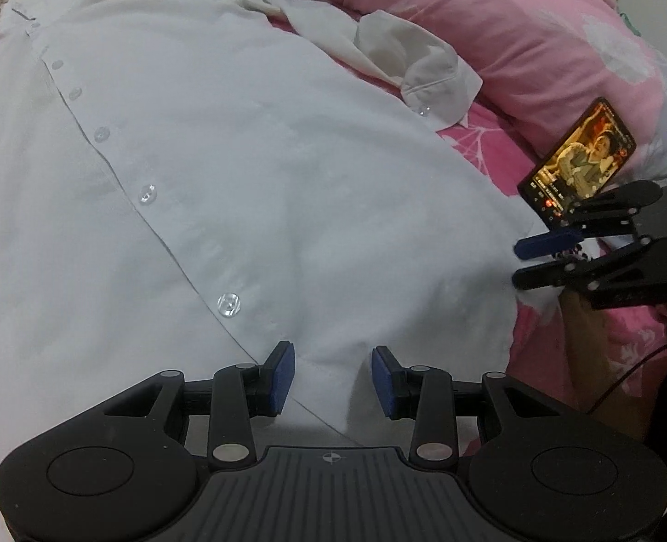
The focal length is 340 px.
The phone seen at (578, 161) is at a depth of 29 centimeters.
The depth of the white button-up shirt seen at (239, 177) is 18 centimeters.
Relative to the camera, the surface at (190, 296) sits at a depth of 15 centimeters.
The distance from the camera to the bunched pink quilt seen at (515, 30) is 26 centimeters.
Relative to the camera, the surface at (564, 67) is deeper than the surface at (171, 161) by 8 centimeters.
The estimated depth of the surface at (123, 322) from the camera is 13 centimeters.
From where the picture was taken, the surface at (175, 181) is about 17 centimeters away.
